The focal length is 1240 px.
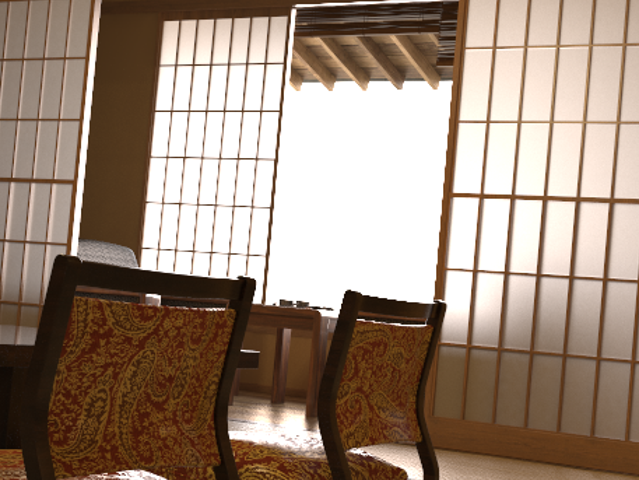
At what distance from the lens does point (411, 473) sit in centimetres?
393

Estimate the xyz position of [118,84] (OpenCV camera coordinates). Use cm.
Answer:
(-127, -98, 804)

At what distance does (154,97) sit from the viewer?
788 cm

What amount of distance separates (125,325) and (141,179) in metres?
5.84

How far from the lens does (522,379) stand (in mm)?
7047

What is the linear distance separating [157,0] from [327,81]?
1.69 meters

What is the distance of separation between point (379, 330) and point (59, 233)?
6164 mm

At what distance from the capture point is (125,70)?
26.3ft

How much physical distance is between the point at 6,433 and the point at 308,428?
2298mm

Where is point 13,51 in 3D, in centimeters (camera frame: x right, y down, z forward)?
(-237, -146, 989)

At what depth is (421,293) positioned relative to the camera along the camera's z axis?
13.6m

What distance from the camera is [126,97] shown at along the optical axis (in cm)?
800

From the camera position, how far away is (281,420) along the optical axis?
5.47 metres

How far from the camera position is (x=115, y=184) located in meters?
7.98

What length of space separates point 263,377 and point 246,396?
1.70 ft

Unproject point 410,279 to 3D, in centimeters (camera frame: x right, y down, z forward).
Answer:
(101, 43, 1365)

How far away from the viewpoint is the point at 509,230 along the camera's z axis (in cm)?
477

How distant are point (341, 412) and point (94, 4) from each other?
3656 millimetres
